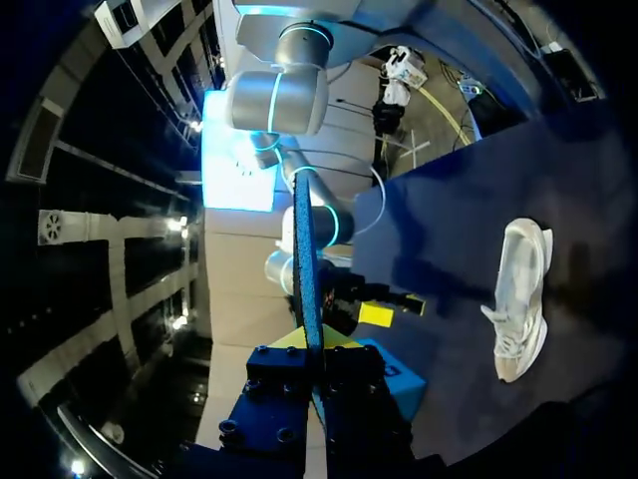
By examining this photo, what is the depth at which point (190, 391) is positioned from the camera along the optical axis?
12.444 ft

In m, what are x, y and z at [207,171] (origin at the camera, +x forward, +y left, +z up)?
(1.502, 0.905, 0.606)

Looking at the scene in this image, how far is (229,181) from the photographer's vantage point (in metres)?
1.607

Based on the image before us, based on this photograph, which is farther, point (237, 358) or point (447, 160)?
point (237, 358)

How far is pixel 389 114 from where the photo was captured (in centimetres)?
190.2

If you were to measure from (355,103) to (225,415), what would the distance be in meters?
3.924

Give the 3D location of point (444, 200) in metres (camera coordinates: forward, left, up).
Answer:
(0.498, -0.350, 0.123)

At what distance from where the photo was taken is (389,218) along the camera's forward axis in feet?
2.567

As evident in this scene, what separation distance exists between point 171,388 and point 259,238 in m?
5.316

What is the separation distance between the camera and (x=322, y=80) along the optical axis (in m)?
0.298

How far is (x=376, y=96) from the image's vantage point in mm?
2122

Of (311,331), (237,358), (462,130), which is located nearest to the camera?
(311,331)

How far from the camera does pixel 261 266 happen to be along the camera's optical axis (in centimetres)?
236.0

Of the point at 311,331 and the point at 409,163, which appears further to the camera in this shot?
the point at 409,163

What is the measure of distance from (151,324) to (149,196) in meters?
3.143

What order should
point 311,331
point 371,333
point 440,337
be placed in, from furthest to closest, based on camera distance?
point 371,333 → point 440,337 → point 311,331

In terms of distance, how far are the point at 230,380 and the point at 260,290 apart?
126.6 centimetres

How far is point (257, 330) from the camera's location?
257.5 centimetres

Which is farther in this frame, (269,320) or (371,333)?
(269,320)

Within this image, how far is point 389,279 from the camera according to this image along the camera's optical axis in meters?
0.738

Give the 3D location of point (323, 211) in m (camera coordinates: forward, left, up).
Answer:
(0.455, -0.013, 0.073)

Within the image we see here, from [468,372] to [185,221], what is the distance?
6.435m

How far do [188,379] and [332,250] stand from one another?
5479mm
